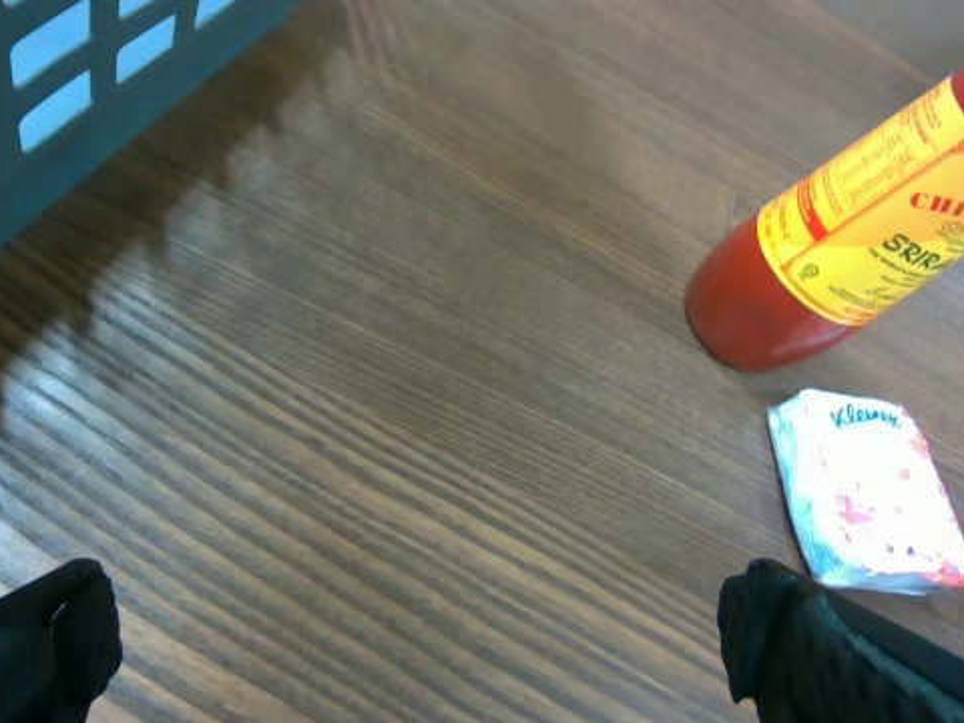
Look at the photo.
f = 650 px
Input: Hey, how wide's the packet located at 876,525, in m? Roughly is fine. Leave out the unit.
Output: 0.06
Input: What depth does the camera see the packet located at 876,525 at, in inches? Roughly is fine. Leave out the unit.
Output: 9
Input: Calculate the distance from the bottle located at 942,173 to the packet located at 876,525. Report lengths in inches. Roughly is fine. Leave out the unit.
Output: 5
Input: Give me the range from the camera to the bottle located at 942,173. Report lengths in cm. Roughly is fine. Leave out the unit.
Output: 20
